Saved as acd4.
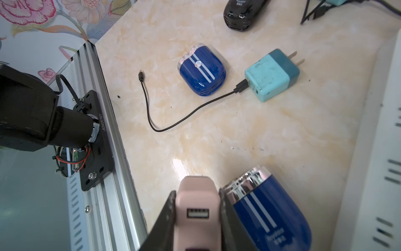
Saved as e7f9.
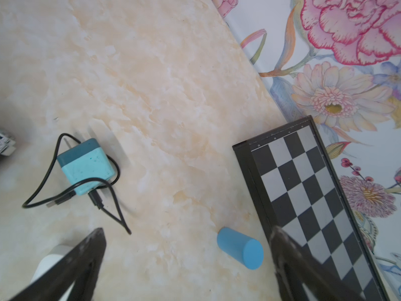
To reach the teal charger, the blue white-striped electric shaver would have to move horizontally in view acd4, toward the right.
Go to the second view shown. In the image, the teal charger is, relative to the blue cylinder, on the left.
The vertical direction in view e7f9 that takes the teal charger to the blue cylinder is down.
